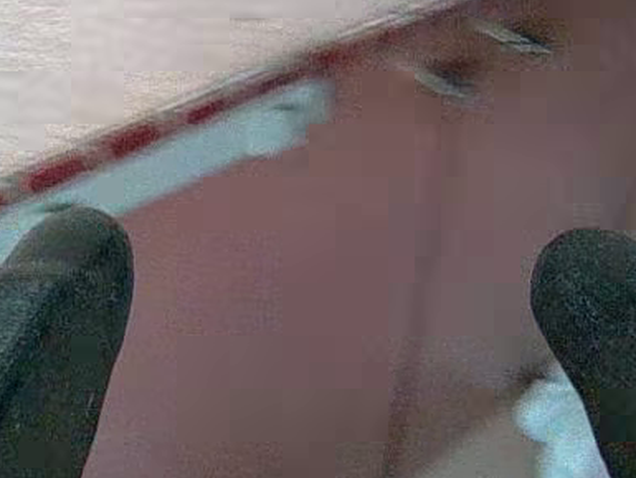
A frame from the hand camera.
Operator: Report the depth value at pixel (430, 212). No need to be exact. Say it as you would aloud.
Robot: forty-two centimetres
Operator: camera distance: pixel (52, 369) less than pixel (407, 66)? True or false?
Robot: true
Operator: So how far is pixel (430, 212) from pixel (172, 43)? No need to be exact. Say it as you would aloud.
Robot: twenty-nine centimetres
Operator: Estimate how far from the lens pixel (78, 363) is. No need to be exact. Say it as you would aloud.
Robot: eight centimetres
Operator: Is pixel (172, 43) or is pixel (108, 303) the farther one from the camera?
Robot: pixel (172, 43)
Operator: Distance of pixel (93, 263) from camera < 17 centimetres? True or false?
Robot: true
